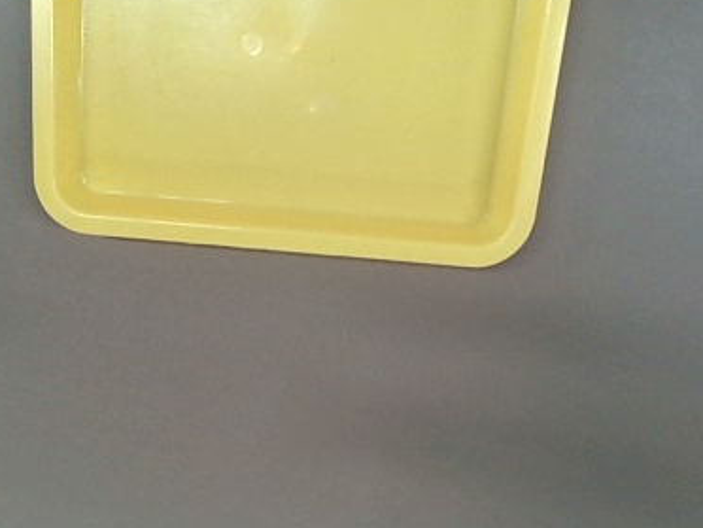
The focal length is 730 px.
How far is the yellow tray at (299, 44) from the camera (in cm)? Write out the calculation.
True size ≈ 33.7 cm
Edges: (33, 52), (562, 52)
Apparent size = 562 - 33 = 529 px
Depth = focal length × true size / apparent size = 730 × 33.7 / 529 = 46.5 cm
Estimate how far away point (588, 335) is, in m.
0.522
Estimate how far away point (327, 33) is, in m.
0.480
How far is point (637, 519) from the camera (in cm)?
55.8
